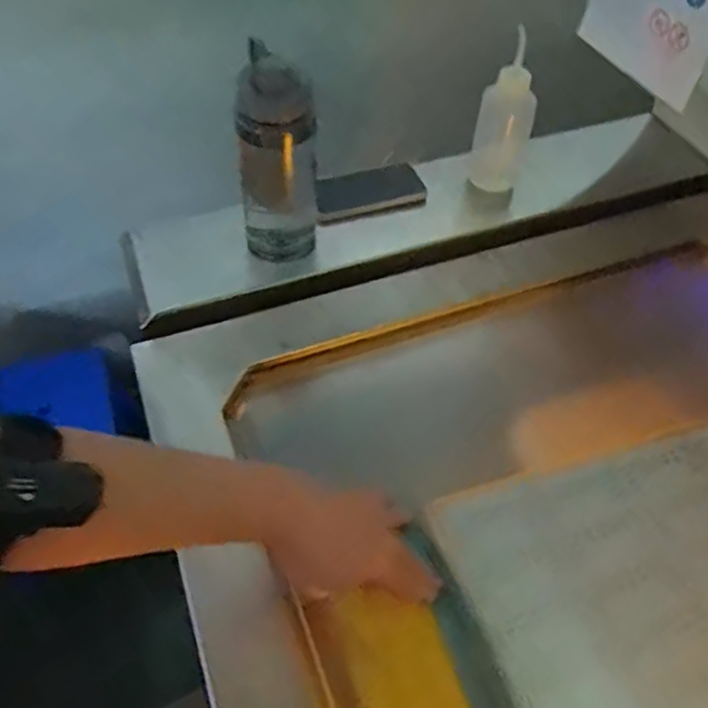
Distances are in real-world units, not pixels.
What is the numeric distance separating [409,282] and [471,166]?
0.185m

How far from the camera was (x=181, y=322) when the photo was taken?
0.753 m

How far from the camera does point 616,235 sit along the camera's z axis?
2.878 feet

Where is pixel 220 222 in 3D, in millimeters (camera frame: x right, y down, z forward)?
(-159, -160, 780)

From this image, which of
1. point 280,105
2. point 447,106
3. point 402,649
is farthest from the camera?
point 447,106

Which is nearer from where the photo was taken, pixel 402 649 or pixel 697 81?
pixel 402 649

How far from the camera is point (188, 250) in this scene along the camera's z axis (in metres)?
0.773

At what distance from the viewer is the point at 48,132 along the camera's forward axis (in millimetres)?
1077

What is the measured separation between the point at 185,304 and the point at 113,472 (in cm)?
36.7

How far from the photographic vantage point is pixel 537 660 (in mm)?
589

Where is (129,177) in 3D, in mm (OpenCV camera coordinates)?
(-411, -328, 1192)

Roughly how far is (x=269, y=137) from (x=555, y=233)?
0.411 m

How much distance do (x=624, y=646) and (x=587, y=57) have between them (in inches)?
29.50

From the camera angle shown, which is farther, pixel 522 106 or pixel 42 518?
pixel 522 106

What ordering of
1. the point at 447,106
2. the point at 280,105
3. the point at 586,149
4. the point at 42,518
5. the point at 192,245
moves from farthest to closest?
the point at 586,149, the point at 447,106, the point at 192,245, the point at 280,105, the point at 42,518

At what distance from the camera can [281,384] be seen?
772 mm

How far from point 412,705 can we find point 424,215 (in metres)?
0.563

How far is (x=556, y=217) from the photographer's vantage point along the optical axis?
0.861 m

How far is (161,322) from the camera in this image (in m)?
0.743

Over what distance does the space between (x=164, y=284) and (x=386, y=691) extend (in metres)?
0.483

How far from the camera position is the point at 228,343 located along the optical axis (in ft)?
2.491

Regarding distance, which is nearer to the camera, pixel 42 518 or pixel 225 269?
pixel 42 518

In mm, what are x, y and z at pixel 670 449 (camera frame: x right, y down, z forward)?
(357, 104, 748)
